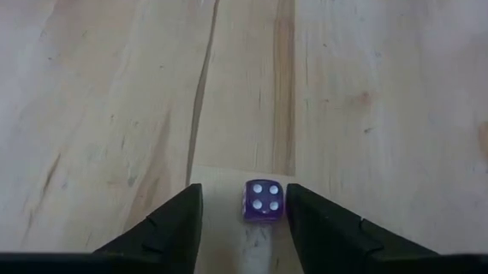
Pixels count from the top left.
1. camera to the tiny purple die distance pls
4.1 in
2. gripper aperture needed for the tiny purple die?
0.6 in
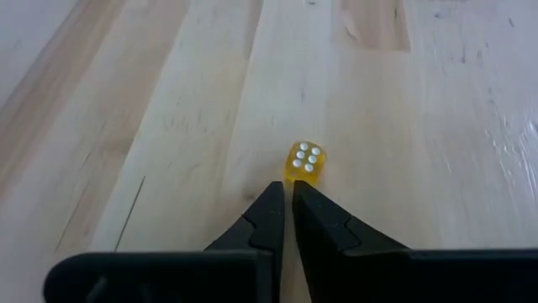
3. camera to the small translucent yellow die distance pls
4.2 in
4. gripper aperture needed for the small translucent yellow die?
0.6 in
